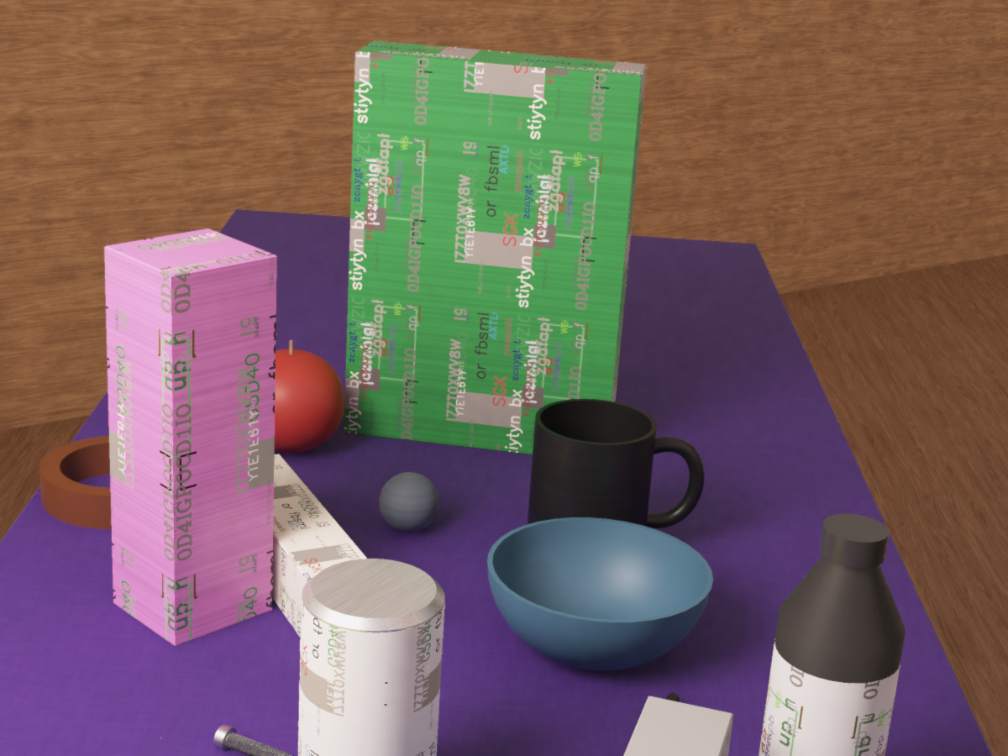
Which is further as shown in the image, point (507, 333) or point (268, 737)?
point (507, 333)

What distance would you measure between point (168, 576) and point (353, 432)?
335 millimetres

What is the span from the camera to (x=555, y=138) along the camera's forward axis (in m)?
1.123

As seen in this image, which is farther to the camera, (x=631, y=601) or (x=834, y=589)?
(x=631, y=601)

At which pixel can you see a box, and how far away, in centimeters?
[485,239], 115.5 centimeters

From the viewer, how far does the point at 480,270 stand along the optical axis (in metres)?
1.164

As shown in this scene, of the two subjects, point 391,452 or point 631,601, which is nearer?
point 631,601

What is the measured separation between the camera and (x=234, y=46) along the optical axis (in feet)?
10.975

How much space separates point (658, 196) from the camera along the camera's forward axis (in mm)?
4176

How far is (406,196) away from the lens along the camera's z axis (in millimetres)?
1154

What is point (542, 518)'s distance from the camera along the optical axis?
40.50 inches

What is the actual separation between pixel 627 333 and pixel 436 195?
0.387 meters

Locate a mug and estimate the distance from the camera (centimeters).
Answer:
(603, 467), 100.0 centimeters

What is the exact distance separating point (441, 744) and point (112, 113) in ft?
8.578

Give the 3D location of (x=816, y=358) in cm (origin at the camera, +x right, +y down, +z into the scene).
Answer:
(79.1, -5.0, 406.7)

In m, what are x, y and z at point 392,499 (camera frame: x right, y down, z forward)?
(-0.073, 0.079, 1.053)

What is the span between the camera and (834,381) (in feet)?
12.831

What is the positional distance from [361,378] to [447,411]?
0.069m

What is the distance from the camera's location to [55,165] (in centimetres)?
320.2
